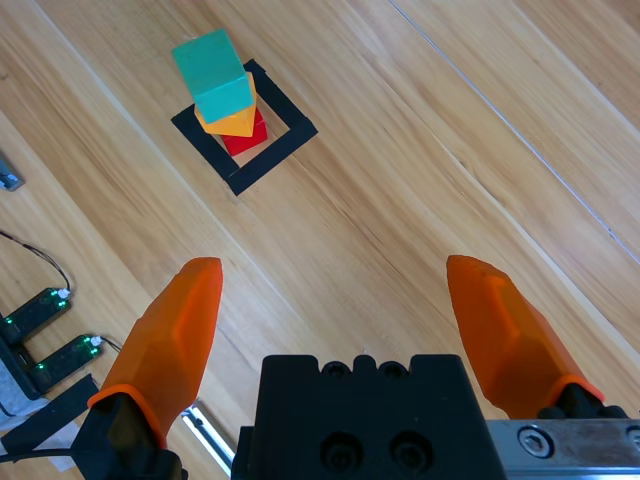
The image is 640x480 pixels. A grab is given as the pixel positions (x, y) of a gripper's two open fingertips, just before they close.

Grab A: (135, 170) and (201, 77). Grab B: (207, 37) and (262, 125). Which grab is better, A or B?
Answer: B

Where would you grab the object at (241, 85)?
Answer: [[179, 103], [258, 73]]

